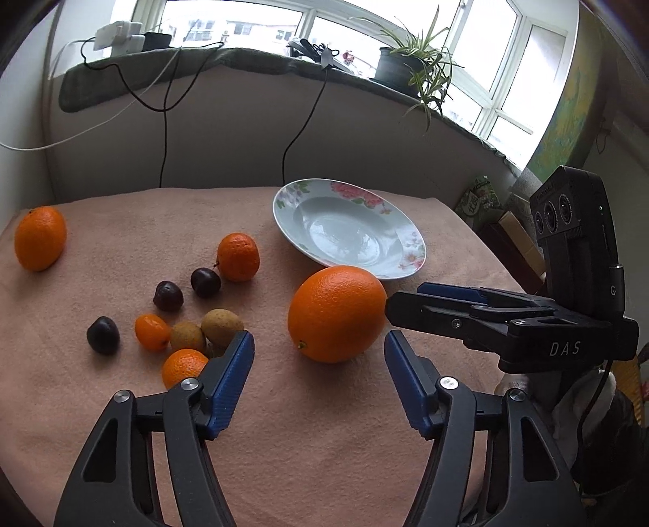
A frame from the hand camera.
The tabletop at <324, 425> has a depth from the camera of 140 mm.
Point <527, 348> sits 67 mm from the camera.
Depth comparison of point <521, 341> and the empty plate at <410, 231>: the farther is the empty plate at <410, 231>.
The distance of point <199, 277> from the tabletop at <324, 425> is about 141 mm.
